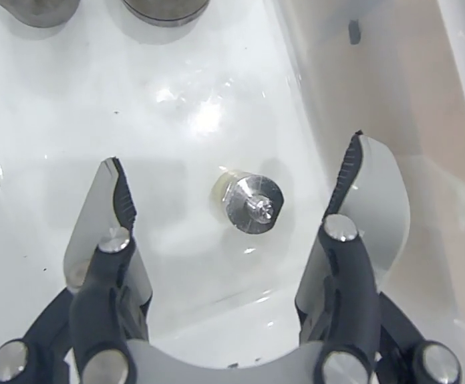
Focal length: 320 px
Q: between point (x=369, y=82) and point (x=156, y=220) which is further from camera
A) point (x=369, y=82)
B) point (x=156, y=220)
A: B
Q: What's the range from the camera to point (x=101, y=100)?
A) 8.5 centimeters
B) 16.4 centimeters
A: B
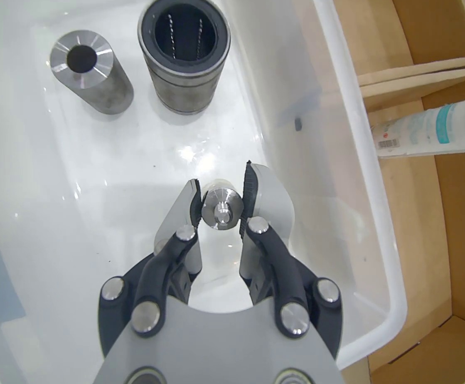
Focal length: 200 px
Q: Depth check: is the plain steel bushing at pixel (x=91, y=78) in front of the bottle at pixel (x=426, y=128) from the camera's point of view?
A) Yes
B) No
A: A
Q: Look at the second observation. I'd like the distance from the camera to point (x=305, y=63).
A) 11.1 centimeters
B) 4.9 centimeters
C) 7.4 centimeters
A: A
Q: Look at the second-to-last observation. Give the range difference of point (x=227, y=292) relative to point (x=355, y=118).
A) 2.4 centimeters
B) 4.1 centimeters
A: B
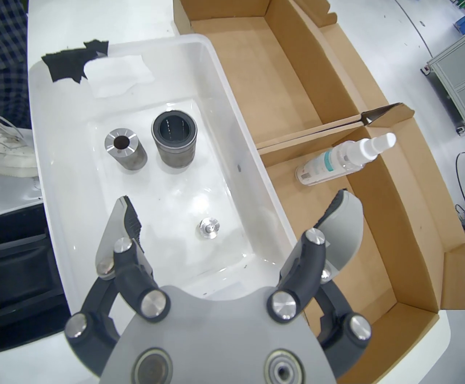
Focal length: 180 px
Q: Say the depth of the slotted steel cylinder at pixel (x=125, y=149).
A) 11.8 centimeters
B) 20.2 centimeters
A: B
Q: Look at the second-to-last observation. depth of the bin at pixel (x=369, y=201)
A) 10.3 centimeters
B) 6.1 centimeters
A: A
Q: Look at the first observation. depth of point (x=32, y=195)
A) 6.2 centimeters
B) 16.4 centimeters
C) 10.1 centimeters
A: B
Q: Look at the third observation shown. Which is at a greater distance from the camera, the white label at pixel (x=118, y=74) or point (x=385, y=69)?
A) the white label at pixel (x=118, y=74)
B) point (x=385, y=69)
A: B
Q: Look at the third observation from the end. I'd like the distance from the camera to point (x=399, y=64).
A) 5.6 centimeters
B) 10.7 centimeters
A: B
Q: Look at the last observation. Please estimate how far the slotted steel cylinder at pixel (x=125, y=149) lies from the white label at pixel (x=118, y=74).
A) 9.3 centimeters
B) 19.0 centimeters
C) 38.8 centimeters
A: A
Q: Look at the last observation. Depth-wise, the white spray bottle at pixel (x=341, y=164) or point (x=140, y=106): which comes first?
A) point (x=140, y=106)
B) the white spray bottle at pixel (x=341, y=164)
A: B
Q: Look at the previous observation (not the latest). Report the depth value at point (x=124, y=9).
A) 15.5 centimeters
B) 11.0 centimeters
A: A
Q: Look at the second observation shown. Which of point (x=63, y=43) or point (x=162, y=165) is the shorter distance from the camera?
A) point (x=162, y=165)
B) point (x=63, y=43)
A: B
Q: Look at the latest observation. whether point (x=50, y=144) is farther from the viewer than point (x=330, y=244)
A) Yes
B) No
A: A
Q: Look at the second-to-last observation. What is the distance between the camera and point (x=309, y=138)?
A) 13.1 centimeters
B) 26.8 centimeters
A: A
